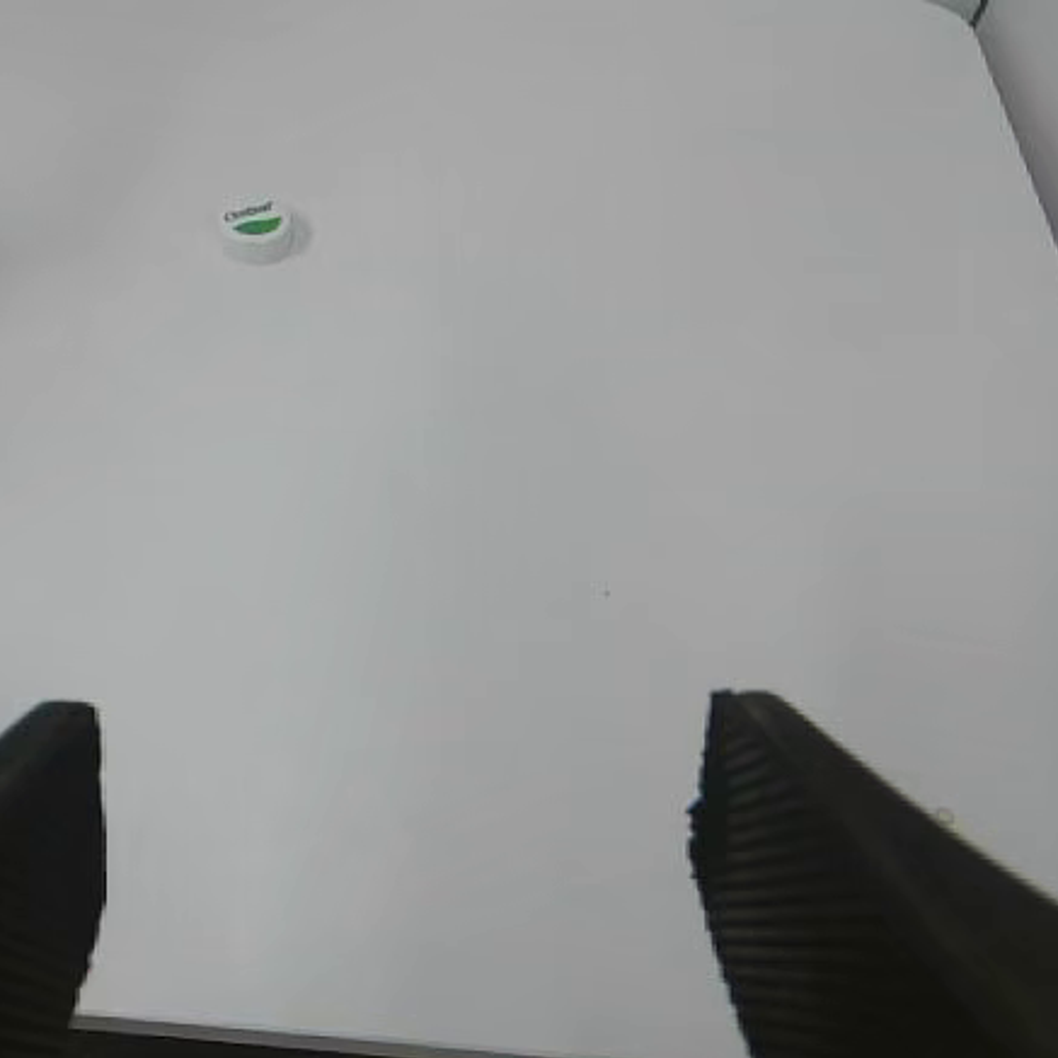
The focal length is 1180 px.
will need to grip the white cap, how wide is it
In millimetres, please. 29 millimetres
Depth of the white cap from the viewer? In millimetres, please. 496 millimetres
